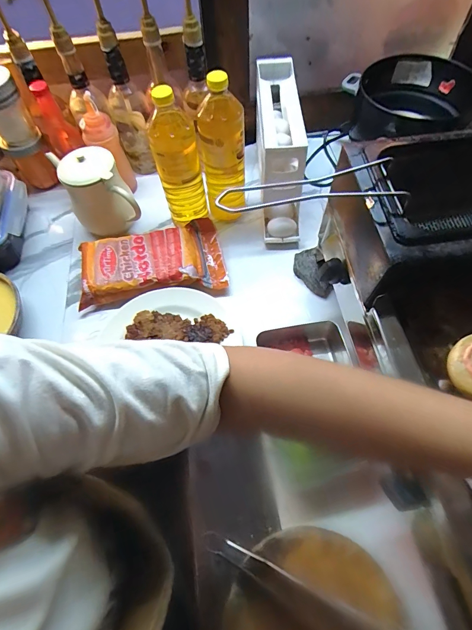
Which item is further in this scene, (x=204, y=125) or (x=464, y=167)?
(x=204, y=125)

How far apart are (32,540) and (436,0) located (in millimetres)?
1093

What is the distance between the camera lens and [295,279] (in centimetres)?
64.5

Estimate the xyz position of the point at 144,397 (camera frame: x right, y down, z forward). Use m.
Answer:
(-0.056, 0.050, 0.210)

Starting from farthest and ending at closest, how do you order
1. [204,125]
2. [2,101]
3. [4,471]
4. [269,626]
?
1. [2,101]
2. [204,125]
3. [269,626]
4. [4,471]

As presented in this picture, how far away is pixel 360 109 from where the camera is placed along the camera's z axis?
686 millimetres

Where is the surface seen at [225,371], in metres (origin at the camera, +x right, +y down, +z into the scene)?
(-0.007, 0.038, 0.230)

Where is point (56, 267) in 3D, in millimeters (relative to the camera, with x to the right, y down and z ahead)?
(-364, -97, 695)

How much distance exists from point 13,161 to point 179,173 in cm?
41.9

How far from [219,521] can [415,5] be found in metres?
1.05

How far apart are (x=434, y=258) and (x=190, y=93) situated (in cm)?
56.4

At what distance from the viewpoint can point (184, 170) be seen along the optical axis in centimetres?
58.1

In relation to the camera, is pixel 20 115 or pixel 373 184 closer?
pixel 373 184

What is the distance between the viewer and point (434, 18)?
74.9cm

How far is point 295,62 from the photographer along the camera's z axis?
2.468 ft

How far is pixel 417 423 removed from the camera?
201 millimetres

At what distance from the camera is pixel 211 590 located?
0.42 metres

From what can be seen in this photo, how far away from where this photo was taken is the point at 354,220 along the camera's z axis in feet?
1.44

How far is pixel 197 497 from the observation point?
48.5 cm

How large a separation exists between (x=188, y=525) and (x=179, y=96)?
757 millimetres

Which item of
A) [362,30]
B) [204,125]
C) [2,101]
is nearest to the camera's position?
[204,125]

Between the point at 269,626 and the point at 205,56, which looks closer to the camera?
the point at 269,626

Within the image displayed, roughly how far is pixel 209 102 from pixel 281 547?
632 millimetres
